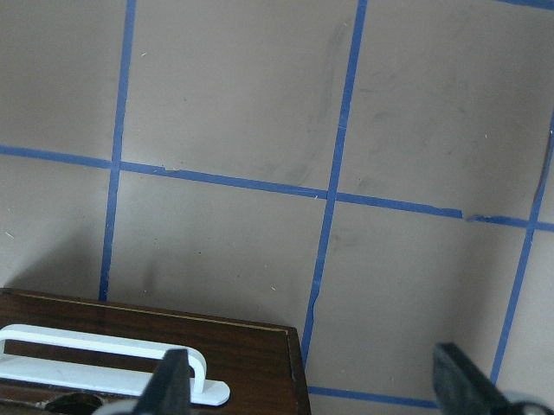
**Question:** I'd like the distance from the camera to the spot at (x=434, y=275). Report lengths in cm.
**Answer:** 47.1 centimeters

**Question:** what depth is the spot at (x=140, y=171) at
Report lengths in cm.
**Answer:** 44.6 centimeters

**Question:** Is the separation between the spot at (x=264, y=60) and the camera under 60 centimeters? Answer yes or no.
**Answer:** yes

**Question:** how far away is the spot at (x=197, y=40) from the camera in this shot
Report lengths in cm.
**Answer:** 42.7 centimeters

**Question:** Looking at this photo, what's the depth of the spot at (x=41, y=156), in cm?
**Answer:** 44.1 centimeters

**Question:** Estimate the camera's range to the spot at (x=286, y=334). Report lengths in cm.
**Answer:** 45.6 centimeters

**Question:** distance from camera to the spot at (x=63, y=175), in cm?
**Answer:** 44.4 centimeters

